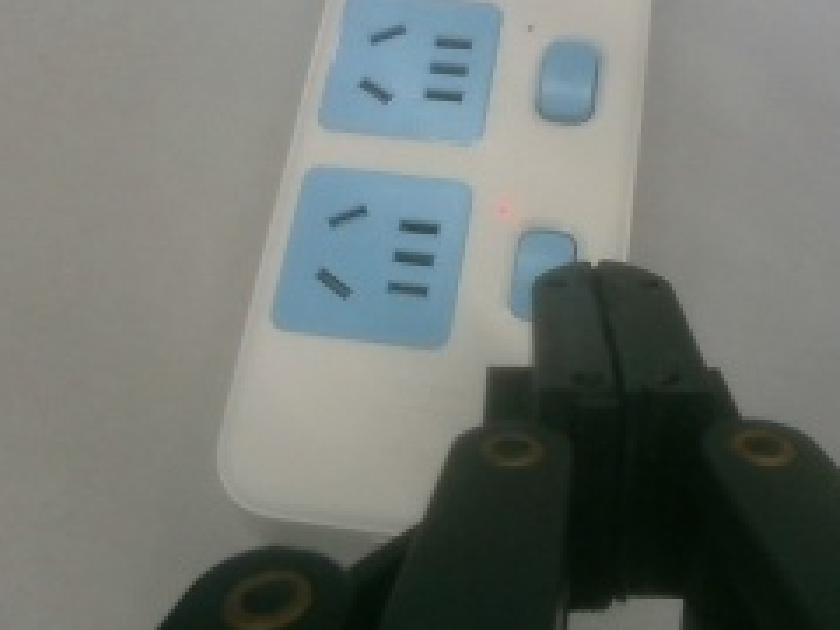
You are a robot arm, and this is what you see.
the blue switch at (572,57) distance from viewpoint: 15.8cm.
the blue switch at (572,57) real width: 1.1cm.
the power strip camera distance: 15.1cm.
